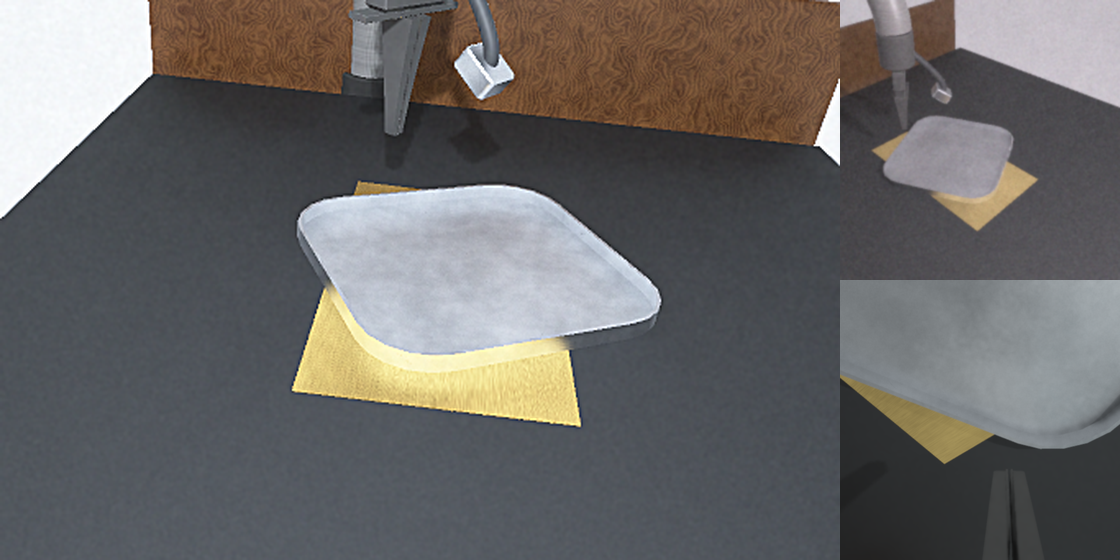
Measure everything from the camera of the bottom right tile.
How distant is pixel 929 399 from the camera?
19.6 centimetres

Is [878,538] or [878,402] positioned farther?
[878,538]

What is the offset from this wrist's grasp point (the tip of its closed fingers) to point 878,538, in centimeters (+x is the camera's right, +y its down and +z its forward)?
(-14.4, 12.9, 22.8)

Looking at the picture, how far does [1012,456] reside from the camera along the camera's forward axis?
0.239 meters

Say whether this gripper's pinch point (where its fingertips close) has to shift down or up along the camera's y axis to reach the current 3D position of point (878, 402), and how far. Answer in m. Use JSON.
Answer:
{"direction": "up", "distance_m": 0.040}

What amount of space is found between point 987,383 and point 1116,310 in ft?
0.318

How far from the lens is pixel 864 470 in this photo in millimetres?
262

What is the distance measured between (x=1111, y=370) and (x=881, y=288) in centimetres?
16.4

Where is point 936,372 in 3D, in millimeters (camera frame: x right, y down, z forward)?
(-32, -35, 190)

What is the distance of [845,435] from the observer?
236 mm

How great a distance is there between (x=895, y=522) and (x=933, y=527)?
46mm

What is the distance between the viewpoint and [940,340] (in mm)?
176

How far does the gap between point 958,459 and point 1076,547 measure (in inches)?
8.31

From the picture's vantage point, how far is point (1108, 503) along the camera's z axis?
27.2 centimetres

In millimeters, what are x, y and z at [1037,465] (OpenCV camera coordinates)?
(56, 44, 245)

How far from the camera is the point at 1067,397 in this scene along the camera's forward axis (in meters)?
0.195

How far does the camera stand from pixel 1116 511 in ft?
0.916

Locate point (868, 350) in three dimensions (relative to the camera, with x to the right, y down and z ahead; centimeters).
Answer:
(-7.9, -4.9, 18.4)

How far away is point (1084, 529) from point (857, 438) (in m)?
0.270

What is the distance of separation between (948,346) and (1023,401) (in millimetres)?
70

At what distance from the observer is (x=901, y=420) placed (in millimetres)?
222
